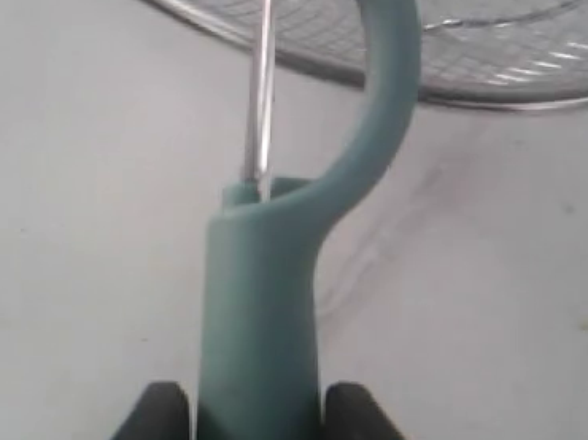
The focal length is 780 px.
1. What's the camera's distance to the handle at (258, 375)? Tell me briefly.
Maybe 4.2 in.
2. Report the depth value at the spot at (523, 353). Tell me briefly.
9.1 in, roughly.
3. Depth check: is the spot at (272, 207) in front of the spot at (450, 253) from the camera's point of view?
Yes
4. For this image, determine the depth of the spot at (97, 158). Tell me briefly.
Somewhere near 10.5 in.
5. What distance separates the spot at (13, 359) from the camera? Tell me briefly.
Around 10.2 in.
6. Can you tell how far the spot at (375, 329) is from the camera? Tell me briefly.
Somewhere near 9.4 in.
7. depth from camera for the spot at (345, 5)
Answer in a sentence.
It's roughly 10.4 in from the lens.
